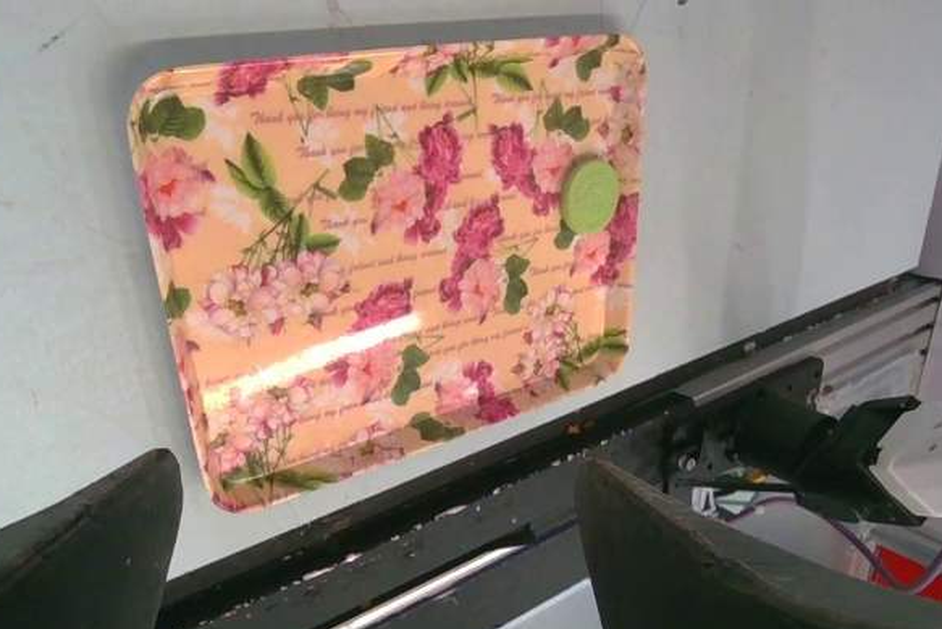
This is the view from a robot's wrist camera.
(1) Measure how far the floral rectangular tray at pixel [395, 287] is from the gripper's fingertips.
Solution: Around 237 mm.
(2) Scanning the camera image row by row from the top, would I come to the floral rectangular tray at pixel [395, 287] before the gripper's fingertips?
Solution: Yes.
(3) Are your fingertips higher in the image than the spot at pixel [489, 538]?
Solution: Yes.
